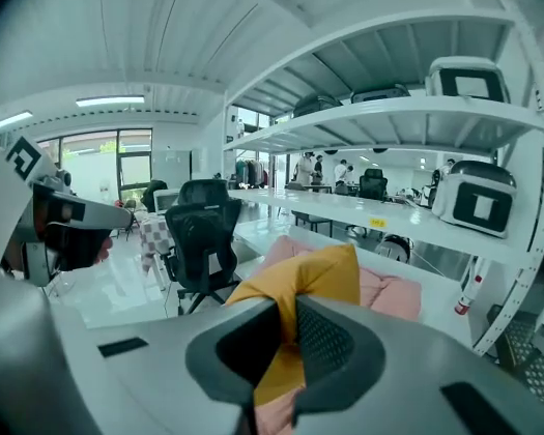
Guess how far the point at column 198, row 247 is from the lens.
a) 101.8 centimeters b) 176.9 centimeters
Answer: a
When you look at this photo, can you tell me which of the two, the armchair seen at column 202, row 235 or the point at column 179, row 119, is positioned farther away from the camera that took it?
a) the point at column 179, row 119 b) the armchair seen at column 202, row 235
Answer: a
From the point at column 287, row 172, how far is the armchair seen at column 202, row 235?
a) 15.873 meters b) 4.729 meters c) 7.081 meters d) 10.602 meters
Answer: b
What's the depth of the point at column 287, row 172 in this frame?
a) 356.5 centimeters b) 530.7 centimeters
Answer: b
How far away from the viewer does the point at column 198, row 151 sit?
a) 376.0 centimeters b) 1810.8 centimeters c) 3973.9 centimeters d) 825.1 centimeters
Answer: a
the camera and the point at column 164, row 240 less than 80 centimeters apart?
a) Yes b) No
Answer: b
